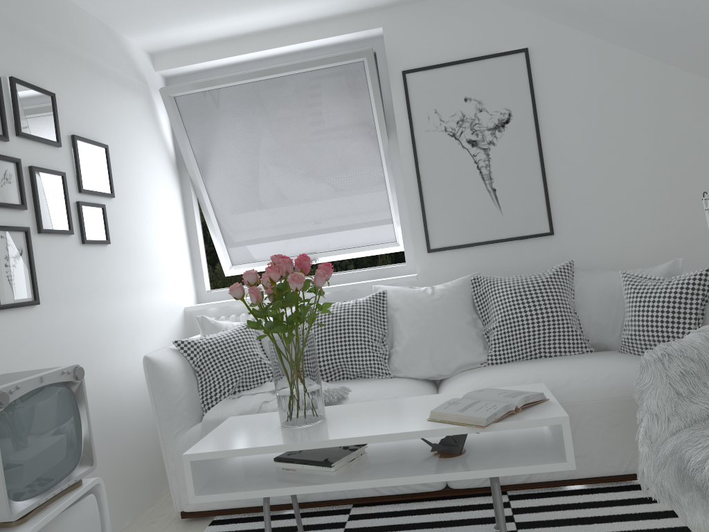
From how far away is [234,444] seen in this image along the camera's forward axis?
2.01 meters

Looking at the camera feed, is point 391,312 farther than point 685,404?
Yes

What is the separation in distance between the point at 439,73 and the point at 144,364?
226 centimetres

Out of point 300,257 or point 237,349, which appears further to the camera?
point 237,349

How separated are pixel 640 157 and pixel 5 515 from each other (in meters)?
3.34

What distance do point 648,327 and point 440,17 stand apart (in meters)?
2.08

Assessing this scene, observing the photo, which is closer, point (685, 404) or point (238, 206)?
point (685, 404)

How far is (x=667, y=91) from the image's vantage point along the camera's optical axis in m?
3.39

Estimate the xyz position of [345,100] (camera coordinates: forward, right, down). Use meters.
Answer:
(3.67, -0.06, -0.99)

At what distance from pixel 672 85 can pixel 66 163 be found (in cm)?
315

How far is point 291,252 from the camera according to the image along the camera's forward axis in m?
4.23

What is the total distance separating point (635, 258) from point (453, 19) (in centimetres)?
171

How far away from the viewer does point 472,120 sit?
11.6 feet

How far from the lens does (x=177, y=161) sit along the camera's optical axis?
3.94 m

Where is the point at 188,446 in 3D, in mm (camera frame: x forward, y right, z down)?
(2706, -731, 795)

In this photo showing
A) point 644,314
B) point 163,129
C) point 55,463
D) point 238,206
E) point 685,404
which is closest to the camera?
point 685,404

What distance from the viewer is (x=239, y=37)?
3.71m

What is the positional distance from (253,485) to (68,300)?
4.01 feet

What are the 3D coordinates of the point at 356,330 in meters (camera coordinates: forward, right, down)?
(3.14, 0.01, 0.33)

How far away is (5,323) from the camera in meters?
2.23

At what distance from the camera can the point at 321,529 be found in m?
2.47

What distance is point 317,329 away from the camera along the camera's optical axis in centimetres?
321

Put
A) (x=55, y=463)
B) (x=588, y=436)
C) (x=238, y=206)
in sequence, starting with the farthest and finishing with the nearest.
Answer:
(x=238, y=206) > (x=588, y=436) > (x=55, y=463)
